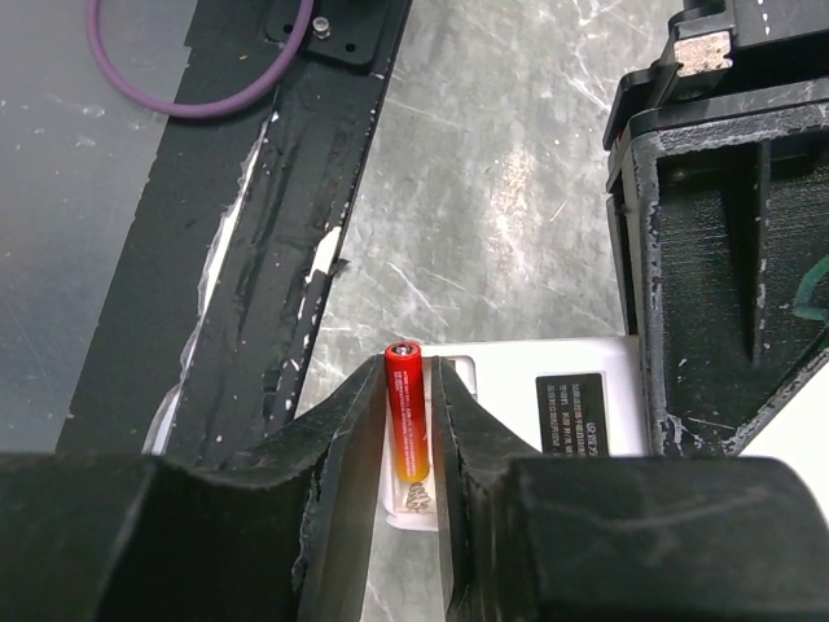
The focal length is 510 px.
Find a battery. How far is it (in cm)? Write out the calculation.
Position in the image: (404, 362)
Endpoints: (402, 344), (413, 482)
Apparent span = √((413 − 402)² + (482 − 344)²) = 138 px
Actual span ≈ 4.1 cm
Distance from the camera = focal length × actual span / apparent span = 510 × 4.1 / 138 = 15.2 cm
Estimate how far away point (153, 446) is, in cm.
28.0
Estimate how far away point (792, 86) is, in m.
0.096
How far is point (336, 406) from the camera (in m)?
0.105
